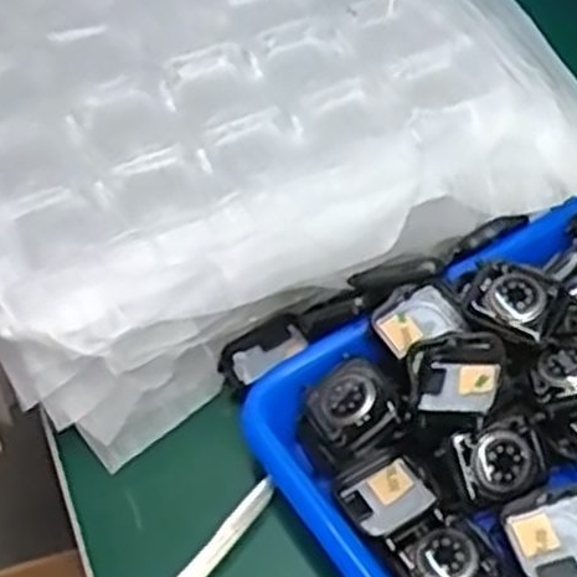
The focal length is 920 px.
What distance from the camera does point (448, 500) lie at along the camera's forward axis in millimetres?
365

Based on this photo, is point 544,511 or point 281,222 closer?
point 544,511

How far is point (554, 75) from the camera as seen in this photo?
0.445 m

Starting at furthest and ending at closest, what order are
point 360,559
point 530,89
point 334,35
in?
point 334,35
point 530,89
point 360,559

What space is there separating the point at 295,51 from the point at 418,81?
2.71 inches

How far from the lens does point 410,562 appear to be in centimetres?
35.2

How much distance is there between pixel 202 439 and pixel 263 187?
0.387ft

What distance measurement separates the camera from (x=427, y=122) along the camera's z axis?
1.374 ft

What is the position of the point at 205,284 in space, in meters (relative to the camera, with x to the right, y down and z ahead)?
(-0.035, -0.002, 0.398)

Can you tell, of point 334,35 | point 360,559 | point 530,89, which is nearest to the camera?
point 360,559

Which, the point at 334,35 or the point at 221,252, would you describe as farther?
the point at 334,35

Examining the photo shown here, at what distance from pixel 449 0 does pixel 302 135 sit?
0.126 metres

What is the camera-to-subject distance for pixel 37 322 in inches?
15.62

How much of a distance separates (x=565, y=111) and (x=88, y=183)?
0.230m

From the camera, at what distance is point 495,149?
436 millimetres

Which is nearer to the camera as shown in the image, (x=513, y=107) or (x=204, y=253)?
(x=204, y=253)

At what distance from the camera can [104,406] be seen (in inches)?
16.38

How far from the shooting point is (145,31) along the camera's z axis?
0.507m

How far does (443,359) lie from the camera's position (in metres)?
0.394

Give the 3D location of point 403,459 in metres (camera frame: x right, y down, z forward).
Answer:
(0.049, 0.073, 0.389)

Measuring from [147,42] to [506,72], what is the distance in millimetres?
191

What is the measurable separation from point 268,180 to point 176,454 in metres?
0.131

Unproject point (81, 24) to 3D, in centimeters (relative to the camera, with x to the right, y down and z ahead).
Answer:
(-11.4, -14.7, 52.1)
